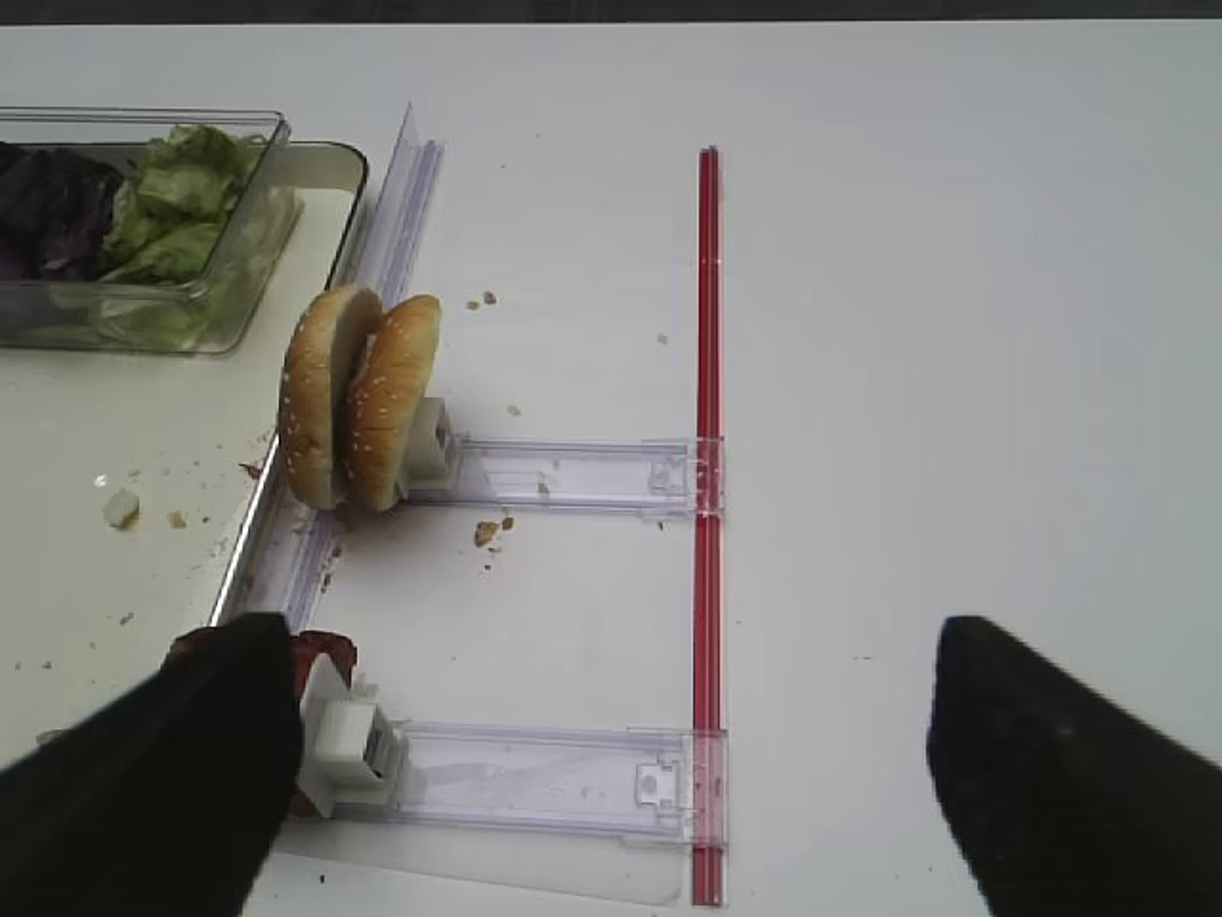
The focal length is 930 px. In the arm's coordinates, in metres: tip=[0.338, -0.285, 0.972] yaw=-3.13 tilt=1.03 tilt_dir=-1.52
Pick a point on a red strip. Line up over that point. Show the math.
Red strip: at (709, 524)
Where the gripper would land: below the picture
Error right in the picture ≈ 0.027 m
Error up in the picture ≈ 0.156 m
Picture right, in the arm's axes = (cos(yaw), sin(yaw)) = (cos(-3.13), sin(-3.13)) = (-1.000, -0.012)
Picture up, in the arm's axes = (-sin(yaw), cos(yaw)) = (0.012, -1.000)
Move = error right × picture right + error up × picture up = 0.027 × (-1.000, -0.012) + 0.156 × (0.012, -1.000) = (-0.025, -0.156) m
Goal = tip + move = (0.338, -0.285) + (-0.025, -0.156) = (0.313, -0.441) m
Distance to move = √((-0.025)² + (-0.156)²) = 0.158 m
Already lined up (within 0.02 m)? 0.158 ≥ 0.02, so no
